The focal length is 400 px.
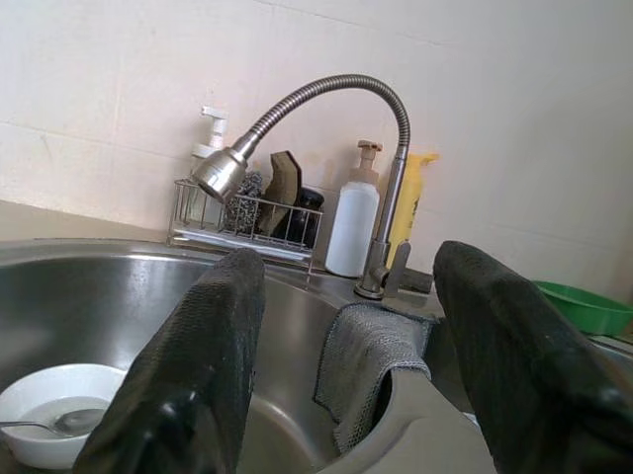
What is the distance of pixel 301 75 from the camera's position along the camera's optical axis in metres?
0.584

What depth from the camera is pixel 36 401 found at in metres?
0.391

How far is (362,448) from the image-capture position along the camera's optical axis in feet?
0.685

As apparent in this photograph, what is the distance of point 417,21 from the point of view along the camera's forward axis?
1.907 ft

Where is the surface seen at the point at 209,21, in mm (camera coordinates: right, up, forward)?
(-150, 296, 565)

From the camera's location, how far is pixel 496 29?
0.589m

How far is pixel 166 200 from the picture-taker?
599mm

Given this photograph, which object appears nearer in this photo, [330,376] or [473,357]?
[473,357]

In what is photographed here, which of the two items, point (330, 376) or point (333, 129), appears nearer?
point (330, 376)

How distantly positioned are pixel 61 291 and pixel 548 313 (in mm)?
475

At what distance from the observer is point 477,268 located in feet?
0.271

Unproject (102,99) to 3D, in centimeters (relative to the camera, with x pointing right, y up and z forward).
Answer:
(-30.4, 18.8, 57.1)

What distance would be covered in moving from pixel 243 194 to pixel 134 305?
193 millimetres

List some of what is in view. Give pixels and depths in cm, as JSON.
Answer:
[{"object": "yellow bottle", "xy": [411, 202], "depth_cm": 57.5}, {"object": "spoon", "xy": [77, 422], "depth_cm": 39.1}]

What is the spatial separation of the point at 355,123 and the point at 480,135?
193mm

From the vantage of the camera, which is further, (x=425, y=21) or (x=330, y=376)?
(x=425, y=21)

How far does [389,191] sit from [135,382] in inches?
18.16

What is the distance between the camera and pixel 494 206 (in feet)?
2.068
